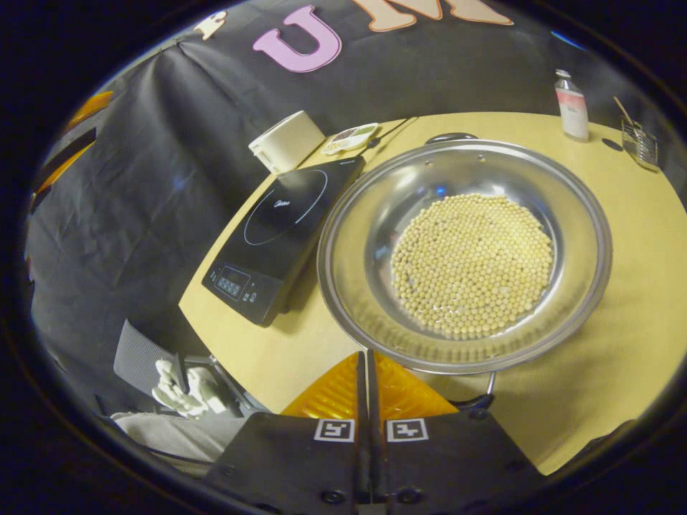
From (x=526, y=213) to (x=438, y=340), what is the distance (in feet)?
0.636

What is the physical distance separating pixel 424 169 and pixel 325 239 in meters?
0.161

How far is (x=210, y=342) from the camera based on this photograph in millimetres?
368

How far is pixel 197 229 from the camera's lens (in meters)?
0.868

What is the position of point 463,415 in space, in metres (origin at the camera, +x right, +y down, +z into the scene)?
(0.042, 0.067, 0.056)

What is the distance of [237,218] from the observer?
2.041 ft

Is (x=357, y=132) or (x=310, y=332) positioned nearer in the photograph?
(x=310, y=332)

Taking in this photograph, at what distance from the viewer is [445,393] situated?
155mm

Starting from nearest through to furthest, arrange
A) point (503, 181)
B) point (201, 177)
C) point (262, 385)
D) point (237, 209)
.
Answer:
point (503, 181) < point (262, 385) < point (201, 177) < point (237, 209)

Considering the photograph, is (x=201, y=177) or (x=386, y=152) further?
(x=201, y=177)

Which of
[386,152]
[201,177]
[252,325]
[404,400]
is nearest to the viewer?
[404,400]

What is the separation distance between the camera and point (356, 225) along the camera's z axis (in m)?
0.258

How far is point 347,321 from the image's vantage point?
18.4 centimetres

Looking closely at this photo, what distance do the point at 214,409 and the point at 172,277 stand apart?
0.659 metres

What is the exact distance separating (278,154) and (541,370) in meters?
0.730

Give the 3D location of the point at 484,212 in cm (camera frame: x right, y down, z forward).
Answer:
(16.7, -6.3, 23.0)

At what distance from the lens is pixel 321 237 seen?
0.796 ft

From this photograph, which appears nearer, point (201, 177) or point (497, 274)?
point (497, 274)

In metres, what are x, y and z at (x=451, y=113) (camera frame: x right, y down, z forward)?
(0.278, -0.450, 0.451)

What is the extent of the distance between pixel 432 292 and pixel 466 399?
0.411 ft

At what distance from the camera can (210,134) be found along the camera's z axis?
619 mm

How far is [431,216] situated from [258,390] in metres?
0.352

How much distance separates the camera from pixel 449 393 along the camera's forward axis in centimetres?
15.4
